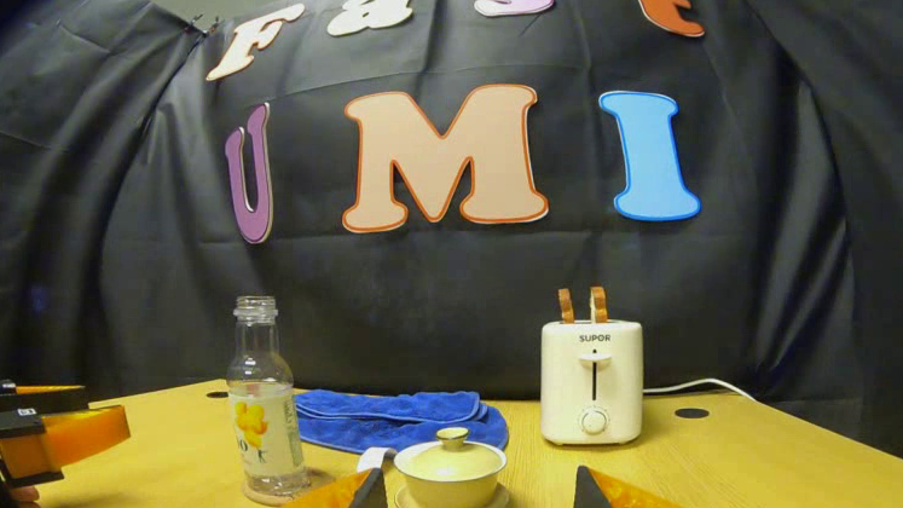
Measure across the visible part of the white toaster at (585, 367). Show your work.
Actual size: about 12.9 cm
Opposite edges: (540, 367), (643, 367)
Size in pixels = 643 - 540 = 103 px
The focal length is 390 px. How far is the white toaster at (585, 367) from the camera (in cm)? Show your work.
Distance = focal length * actual size / size in pixels = 390 * 12.9 / 103 = 48.8 cm
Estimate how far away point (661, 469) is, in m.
0.358
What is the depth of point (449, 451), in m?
0.288
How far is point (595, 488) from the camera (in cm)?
12.2
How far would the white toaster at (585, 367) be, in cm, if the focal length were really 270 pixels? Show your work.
Distance = focal length * actual size / size in pixels = 270 * 12.9 / 103 = 33.8 cm
